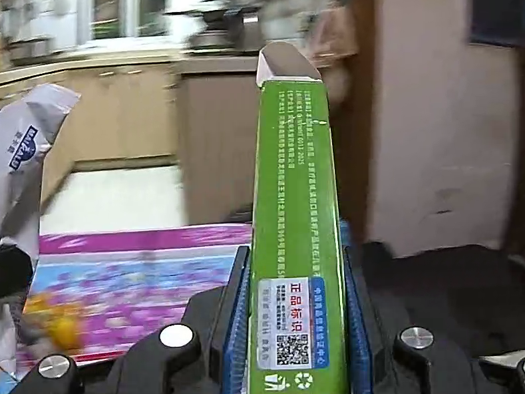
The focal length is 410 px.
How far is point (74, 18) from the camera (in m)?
2.785
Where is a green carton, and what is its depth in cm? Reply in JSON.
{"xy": [299, 267], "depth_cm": 11.1}
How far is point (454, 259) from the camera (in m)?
1.333
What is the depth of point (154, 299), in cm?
51.1
